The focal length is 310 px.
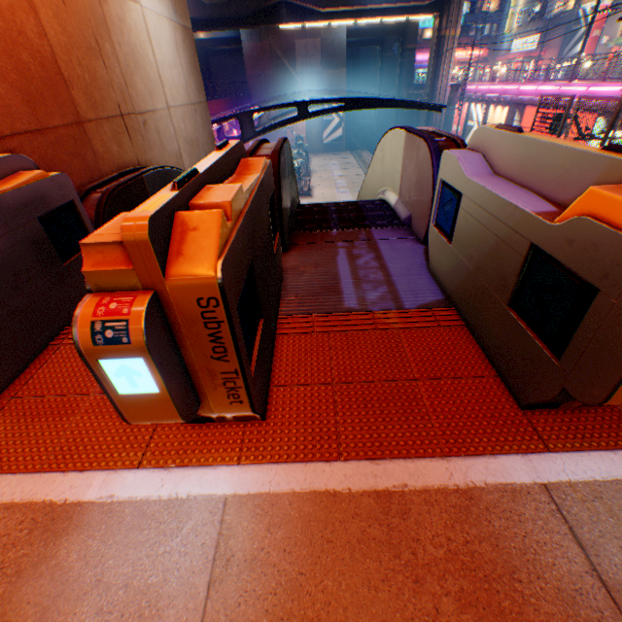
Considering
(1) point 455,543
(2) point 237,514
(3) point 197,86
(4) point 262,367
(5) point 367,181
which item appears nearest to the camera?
(1) point 455,543

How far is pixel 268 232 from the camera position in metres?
2.27

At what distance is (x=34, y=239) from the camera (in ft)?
7.68

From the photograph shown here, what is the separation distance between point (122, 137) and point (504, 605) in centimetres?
618

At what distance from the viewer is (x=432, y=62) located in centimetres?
3080

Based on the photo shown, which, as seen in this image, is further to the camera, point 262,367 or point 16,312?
point 16,312

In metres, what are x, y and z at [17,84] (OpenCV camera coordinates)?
(-2.83, -2.19, 3.00)

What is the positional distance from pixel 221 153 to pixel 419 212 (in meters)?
2.45

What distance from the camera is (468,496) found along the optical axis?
4.66 feet

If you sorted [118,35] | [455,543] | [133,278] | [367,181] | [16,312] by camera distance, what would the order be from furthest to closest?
1. [367,181]
2. [118,35]
3. [16,312]
4. [455,543]
5. [133,278]

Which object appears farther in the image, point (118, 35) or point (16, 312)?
point (118, 35)

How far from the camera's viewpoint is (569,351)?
1395 millimetres

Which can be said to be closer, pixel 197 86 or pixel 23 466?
pixel 23 466

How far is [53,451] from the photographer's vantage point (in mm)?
1699

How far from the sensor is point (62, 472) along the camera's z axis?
161 cm

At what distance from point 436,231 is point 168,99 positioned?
634cm

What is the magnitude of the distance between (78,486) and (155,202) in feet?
4.78

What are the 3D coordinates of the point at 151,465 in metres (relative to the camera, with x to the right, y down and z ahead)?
(-0.83, 0.80, 1.61)

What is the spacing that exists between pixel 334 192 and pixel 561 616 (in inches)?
1126

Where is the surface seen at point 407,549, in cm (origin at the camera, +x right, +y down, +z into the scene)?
(40, 97, 127)

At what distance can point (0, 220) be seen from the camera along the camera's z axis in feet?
6.87

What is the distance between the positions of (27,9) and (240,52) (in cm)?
6308

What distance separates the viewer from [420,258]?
3.28 meters
